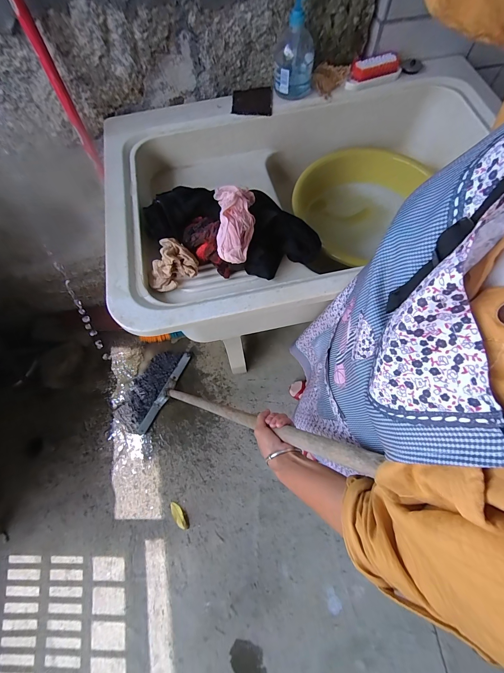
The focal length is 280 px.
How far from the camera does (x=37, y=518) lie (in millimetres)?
1079

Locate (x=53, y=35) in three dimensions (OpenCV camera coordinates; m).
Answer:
(-0.368, -0.555, 0.515)

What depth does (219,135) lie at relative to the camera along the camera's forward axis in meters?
0.673

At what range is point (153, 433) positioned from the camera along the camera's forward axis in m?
1.159

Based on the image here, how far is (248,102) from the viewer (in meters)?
0.661

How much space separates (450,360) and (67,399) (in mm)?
1424

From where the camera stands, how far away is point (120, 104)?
65.6 cm

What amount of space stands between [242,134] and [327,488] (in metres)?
0.767

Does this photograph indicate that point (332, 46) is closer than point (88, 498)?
Yes

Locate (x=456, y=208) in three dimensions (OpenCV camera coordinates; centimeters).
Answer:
(14.0, -8.8, 19.1)

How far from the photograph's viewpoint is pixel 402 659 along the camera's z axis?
889 mm

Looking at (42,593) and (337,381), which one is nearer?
(337,381)

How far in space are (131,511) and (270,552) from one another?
1.787 ft

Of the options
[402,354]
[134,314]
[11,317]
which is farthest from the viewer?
[11,317]

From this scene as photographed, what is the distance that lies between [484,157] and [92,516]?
1430mm

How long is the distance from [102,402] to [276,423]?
3.363 feet

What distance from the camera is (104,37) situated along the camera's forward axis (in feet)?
1.770

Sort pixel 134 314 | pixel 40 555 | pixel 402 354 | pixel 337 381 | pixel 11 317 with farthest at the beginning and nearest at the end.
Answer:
pixel 11 317 → pixel 40 555 → pixel 134 314 → pixel 337 381 → pixel 402 354

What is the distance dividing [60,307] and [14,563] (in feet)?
3.246

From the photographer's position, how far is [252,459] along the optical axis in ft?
3.648

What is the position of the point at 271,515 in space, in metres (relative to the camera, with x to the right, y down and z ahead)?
(0.075, 0.670, 1.043)

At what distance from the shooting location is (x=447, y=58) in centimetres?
66.9
